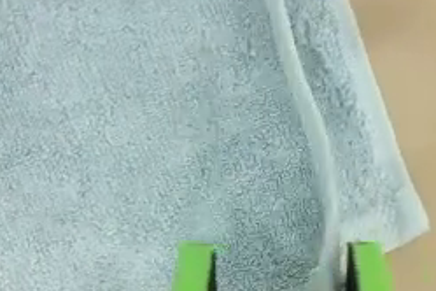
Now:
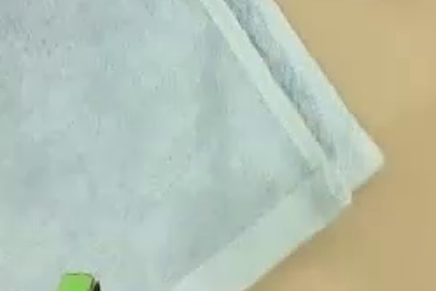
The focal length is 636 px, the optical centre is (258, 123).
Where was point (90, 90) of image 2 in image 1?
[110, 65]
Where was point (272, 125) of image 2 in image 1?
[316, 156]
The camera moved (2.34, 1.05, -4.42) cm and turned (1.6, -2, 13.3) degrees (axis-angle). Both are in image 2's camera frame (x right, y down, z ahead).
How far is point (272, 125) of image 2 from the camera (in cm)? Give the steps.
Same point in image 1: (316, 156)
Lens distortion: small
Without the rotation = (316, 156) rotated by (-1.6, 2, -13.3) degrees = (347, 157)
Parallax in x = 347 - 272 = 75 px
Pixels from centre = 347 - 258 = 89 px
Depth = (focal length * move right - pixels from centre * move ahead) / parallax = (636 * 2.34 - 89 * (-4.42)) / 75 = (1488.24 - (-393.38)) / 75 = 1881.62 / 75 = 25.1 cm
